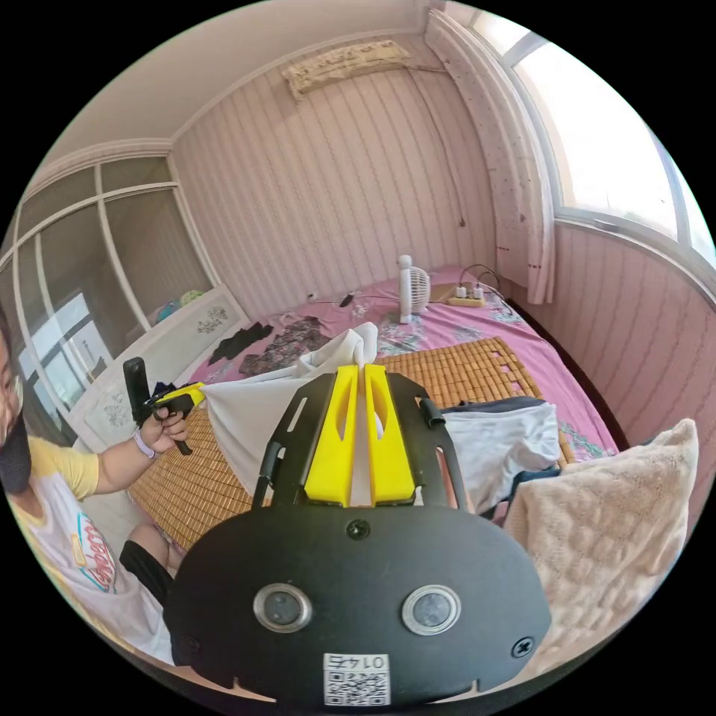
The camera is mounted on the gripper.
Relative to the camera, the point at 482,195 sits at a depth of forty-two inches.
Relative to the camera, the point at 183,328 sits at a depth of fifty-four inches.
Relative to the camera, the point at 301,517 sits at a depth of two inches.
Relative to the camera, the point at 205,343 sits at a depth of sixty-one inches.
